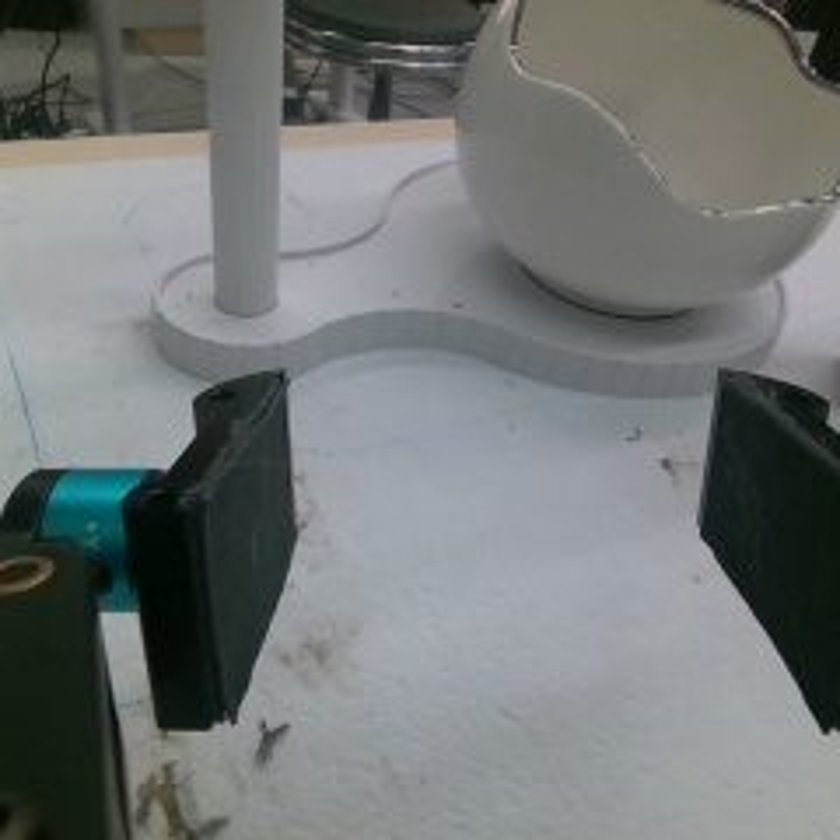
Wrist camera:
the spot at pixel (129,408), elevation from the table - 0 in.
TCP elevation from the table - 3 in.
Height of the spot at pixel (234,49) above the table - 4 in.
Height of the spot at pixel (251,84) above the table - 3 in.
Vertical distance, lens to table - 6 in.
